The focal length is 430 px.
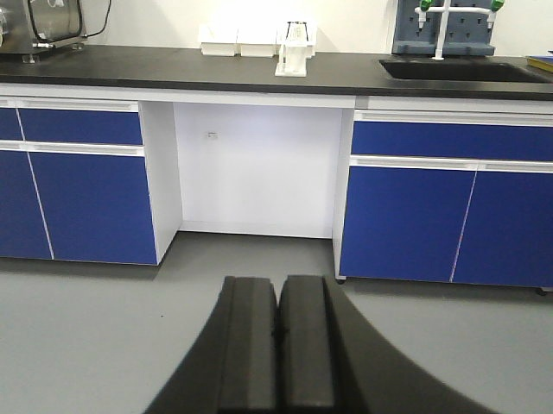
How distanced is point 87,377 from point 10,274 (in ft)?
2.206

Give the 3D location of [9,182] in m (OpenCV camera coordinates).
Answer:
(-0.907, -0.033, 1.463)

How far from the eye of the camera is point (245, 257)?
1769 mm

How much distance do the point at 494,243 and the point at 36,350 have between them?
4.850 feet

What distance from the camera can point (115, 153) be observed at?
1.392m

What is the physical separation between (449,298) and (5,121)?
161.3 cm

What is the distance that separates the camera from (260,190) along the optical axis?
1793 mm

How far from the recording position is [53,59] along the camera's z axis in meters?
1.543

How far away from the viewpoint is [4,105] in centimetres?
134.6

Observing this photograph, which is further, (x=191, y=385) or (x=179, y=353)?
(x=179, y=353)

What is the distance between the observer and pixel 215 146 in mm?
1724

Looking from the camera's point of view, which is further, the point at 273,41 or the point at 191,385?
the point at 273,41

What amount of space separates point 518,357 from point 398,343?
348 mm

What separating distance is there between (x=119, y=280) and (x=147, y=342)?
368 mm

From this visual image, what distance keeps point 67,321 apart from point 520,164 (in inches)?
59.82

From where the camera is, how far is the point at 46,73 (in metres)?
1.315

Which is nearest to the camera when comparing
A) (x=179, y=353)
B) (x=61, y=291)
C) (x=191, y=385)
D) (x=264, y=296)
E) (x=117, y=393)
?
(x=191, y=385)

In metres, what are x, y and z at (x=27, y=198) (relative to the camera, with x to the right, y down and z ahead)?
(-0.861, 0.023, 1.485)

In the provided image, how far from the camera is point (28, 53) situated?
1457mm

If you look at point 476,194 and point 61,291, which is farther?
point 61,291

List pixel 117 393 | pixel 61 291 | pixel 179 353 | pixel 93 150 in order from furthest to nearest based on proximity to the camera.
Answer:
pixel 61 291 > pixel 93 150 > pixel 179 353 > pixel 117 393

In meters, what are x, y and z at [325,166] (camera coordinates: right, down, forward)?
(0.199, -0.103, 1.730)

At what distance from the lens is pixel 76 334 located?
4.446 ft
